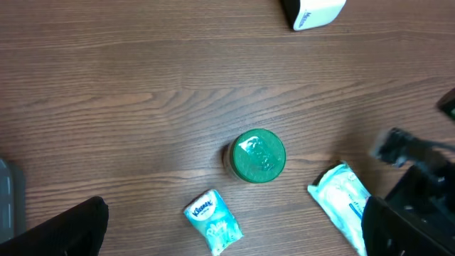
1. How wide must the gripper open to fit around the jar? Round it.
7 cm
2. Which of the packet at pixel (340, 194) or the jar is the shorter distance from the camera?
the jar
